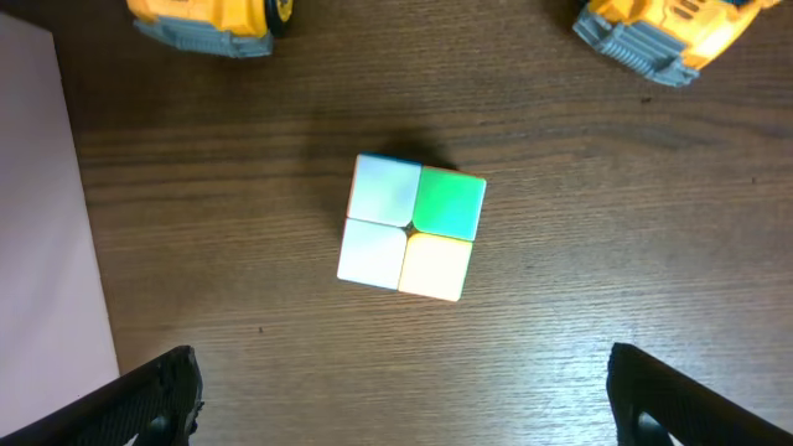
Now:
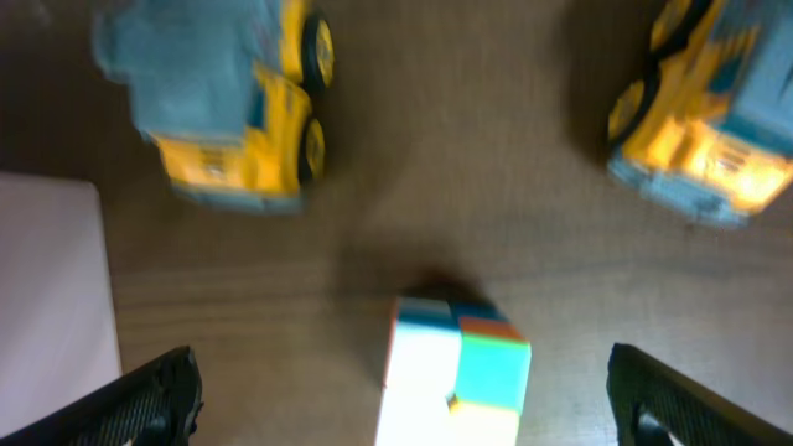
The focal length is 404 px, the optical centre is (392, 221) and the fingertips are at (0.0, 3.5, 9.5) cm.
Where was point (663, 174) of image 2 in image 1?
[623, 27]
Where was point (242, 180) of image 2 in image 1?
[208, 13]
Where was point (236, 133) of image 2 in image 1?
out of view
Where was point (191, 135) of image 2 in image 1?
out of view
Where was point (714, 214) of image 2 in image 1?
[667, 76]
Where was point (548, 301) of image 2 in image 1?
[507, 168]
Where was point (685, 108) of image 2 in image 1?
out of view
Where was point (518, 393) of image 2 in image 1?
[471, 224]
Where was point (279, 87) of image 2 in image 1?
out of view
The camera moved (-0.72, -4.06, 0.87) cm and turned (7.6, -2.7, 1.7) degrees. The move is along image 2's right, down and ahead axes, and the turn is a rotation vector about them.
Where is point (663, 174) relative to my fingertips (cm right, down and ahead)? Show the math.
Match in image 1: (623, 27)
Lens distortion: small
With the camera's turn undone = (623, 27) rotated by (-7.6, 2.7, -1.7) degrees = (631, 78)
Parallax in y = 78 - 174 = -96 px
Pixels from centre = 78 - 221 = -143 px
Depth = (focal length * move down - pixels from centre * move ahead) / parallax = (404 * (-4.06) - (-143) * 0.87) / (-96) = (-1640.24 - (-124.41)) / (-96) = -1515.83 / (-96) = 15.8 cm
Right of the camera = (x - centre x) * depth / focal length = (663 - 392) * 15.8 / 404 = 10.6 cm
Down from the camera = (y - centre y) * depth / focal length = (174 - 221) * 15.8 / 404 = -1.8 cm
From the fingertips = (right, down, depth) - fingertips = (10.6, -1.8, 15.8) - (0.0, 3.5, 9.5) = (10.6, -5.3, 6.3) cm
If I closed now, would that point be between the fingertips? no
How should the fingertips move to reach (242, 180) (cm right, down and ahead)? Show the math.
Match in image 1: (208, 13)
Lens distortion: small
With the camera's turn undone = (208, 13) rotated by (-7.6, 2.7, -1.7) degrees = (235, 85)
Parallax in y = 85 - 180 = -95 px
Pixels from centre = 85 - 221 = -136 px
Depth = (focal length * move down - pixels from centre * move ahead) / parallax = (404 * (-4.06) - (-136) * 0.87) / (-95) = (-1640.24 - (-118.32)) / (-95) = -1521.92 / (-95) = 16.0 cm
Right of the camera = (x - centre x) * depth / focal length = (242 - 392) * 16.0 / 404 = -5.9 cm
Down from the camera = (y - centre y) * depth / focal length = (180 - 221) * 16.0 / 404 = -1.6 cm
From the fingertips = (right, down, depth) - fingertips = (-5.9, -1.6, 16.0) - (0.0, 3.5, 9.5) = (-5.9, -5.1, 6.5) cm
If I closed now, would that point be between the fingertips? no
